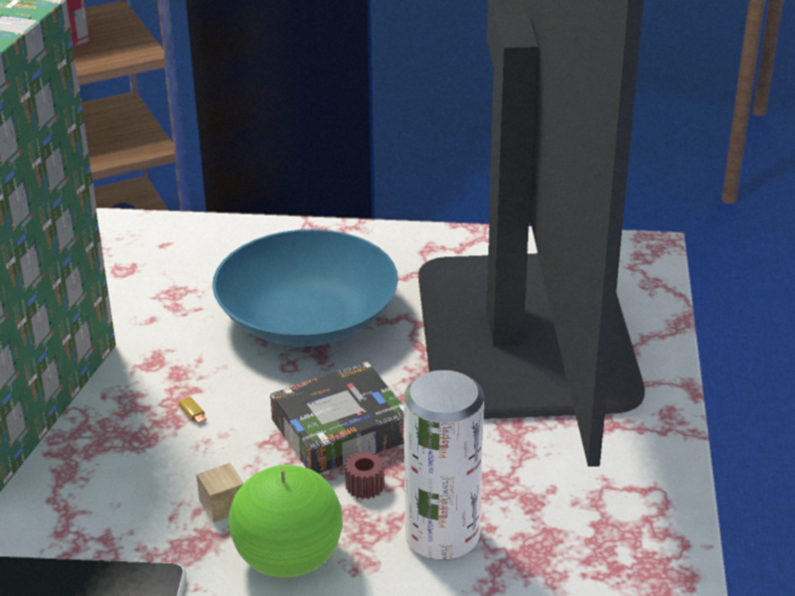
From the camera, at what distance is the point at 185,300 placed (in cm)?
131.2

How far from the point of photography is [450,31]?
359.7 cm

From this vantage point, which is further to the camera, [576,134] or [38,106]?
[38,106]

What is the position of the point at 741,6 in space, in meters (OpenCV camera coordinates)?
(0.848, -0.718, 3.699)

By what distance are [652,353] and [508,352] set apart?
12.1 cm

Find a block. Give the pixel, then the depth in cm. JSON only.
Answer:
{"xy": [218, 490], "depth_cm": 107.5}

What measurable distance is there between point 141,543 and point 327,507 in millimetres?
150

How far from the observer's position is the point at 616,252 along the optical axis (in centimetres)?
85.1

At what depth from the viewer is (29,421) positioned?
3.729 feet

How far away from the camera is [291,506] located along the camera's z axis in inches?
39.42

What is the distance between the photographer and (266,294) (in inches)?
51.50

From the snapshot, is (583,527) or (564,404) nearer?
(583,527)

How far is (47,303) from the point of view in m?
1.131

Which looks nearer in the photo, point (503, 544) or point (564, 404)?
point (503, 544)

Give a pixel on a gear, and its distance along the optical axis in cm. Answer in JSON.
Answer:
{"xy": [365, 475], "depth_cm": 109.4}

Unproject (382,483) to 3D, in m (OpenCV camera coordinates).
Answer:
(-0.011, 0.136, 1.105)

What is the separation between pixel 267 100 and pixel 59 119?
1449 millimetres

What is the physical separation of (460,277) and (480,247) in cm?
6.6

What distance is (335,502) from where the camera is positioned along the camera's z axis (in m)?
1.024
